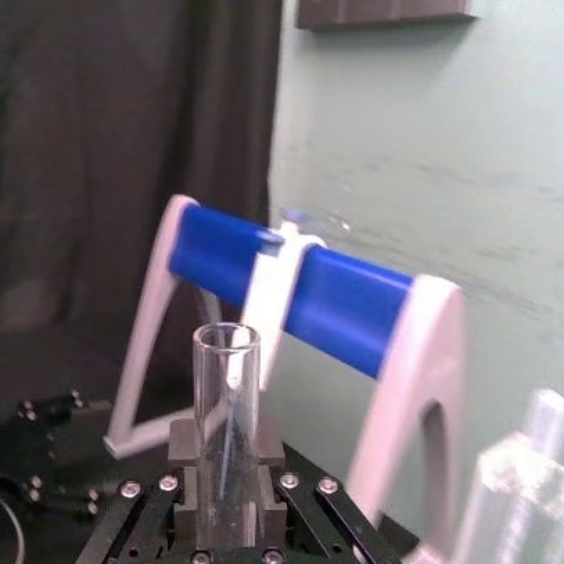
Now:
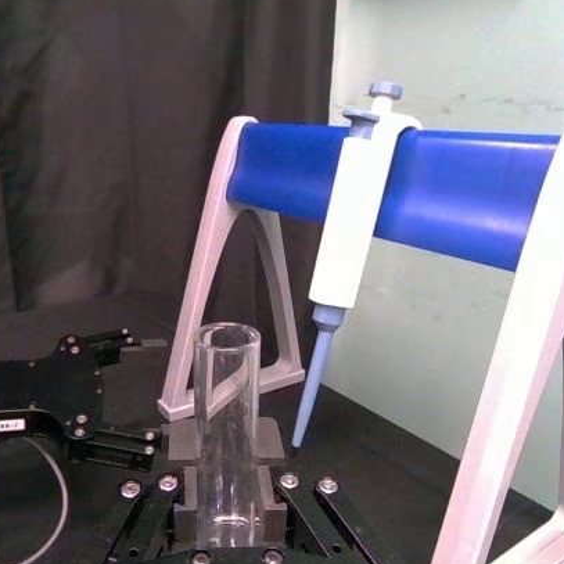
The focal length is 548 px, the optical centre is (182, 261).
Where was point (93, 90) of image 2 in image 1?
[51, 136]
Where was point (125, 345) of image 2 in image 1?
[75, 407]
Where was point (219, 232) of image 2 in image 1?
[161, 297]
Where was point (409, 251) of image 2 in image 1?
hidden
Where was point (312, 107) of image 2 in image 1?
[256, 152]
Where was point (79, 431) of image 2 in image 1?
[34, 494]
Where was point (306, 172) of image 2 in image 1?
[234, 262]
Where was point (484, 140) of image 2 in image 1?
[365, 270]
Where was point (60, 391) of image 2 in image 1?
[18, 456]
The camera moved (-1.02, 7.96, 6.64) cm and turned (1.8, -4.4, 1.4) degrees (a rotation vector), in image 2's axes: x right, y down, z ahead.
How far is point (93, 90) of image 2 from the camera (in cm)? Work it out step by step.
Match in image 1: (51, 136)
Lens distortion: small
Corrected for the turn = (51, 136) rotated by (-1.8, 4.4, -1.4) degrees = (93, 158)
Parallax in y = 158 - 90 = 68 px
Pixels from centre = 158 - 261 = -103 px
Depth = (focal length × move down - pixels from centre × move ahead) / parallax = (548 × 7.96 - (-103) × 6.64) / 68 = (4362.08 - (-683.92)) / 68 = 5046 / 68 = 74.2 cm
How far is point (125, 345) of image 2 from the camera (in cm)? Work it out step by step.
Match in image 1: (75, 407)
Lens distortion: small
Corrected for the turn = (75, 407) rotated by (-1.8, 4.4, -1.4) degrees = (121, 426)
Parallax in y = 426 - 345 = 81 px
Pixels from centre = 426 - 261 = 165 px
Depth = (focal length × move down - pixels from centre × move ahead) / parallax = (548 × 7.96 - 165 × 6.64) / 81 = (4362.08 - 1095.6) / 81 = 3266.48 / 81 = 40.3 cm
